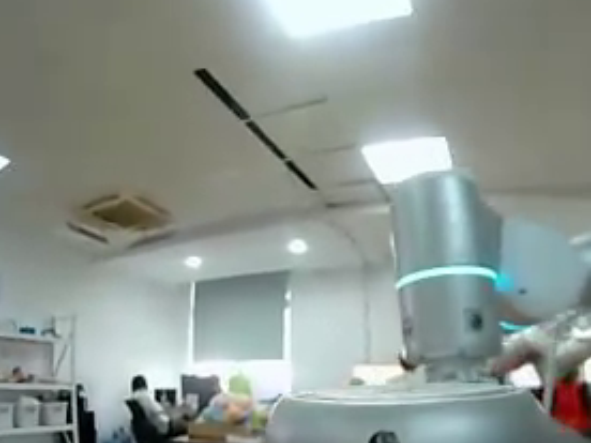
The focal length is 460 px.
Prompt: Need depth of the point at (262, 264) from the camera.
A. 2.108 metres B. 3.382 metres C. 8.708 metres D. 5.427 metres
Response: D.

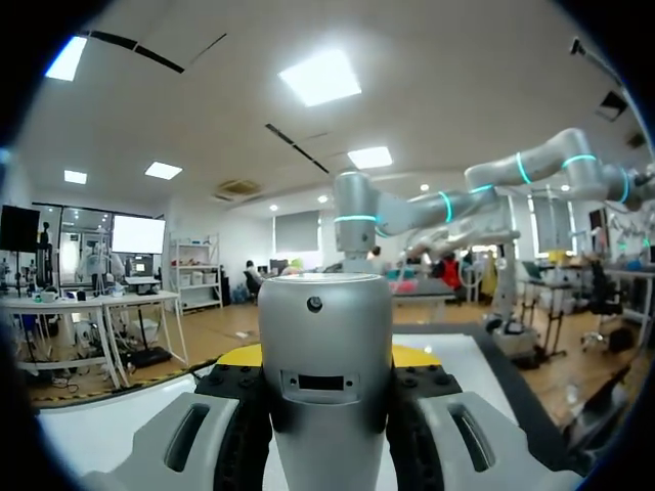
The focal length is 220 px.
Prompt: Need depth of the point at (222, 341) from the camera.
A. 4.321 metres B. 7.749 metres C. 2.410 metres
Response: C.

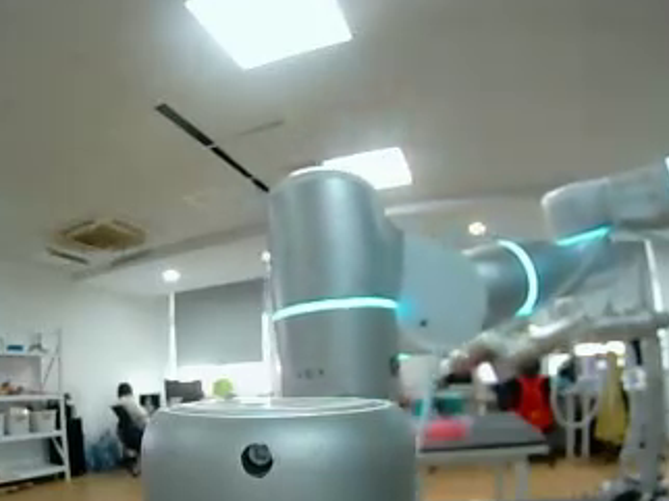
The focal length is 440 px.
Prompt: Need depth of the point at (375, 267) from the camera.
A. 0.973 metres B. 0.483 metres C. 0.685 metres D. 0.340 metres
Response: D.

